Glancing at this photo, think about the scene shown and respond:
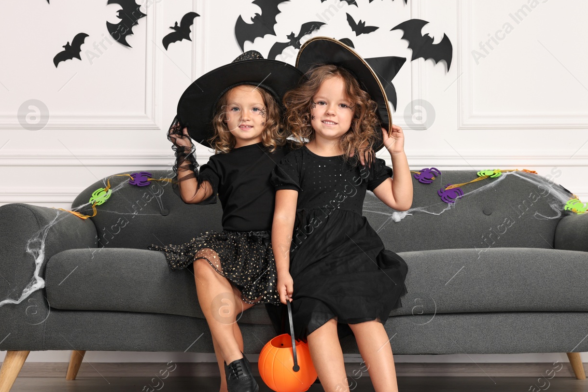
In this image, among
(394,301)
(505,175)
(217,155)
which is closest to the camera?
(394,301)

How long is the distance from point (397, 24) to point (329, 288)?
1.41 metres

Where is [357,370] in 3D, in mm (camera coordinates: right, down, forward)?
(257, 700, 2212)

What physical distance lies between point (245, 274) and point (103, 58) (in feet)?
4.66

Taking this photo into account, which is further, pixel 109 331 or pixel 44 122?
pixel 44 122

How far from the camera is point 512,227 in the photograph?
206cm

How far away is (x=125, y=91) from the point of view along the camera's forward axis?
7.92ft

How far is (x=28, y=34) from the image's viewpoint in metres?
2.45

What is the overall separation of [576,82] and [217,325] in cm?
184

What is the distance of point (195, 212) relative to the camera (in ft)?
6.96

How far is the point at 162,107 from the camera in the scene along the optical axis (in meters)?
2.39

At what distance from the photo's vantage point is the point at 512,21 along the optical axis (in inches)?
92.0

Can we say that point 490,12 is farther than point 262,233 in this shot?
Yes

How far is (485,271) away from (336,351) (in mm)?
476

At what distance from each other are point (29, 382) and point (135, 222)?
0.71 m

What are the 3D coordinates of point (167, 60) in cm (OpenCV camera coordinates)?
(-53, -57, 241)

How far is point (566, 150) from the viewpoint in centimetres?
229

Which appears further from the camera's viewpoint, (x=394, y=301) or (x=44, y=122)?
(x=44, y=122)

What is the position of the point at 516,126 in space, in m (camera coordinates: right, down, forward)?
(0.93, -0.29, 2.30)

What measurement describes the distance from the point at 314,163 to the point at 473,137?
41.6 inches

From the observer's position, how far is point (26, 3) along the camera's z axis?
8.04 feet

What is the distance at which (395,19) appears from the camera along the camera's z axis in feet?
7.73

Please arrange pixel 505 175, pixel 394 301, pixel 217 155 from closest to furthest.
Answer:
pixel 394 301 → pixel 217 155 → pixel 505 175
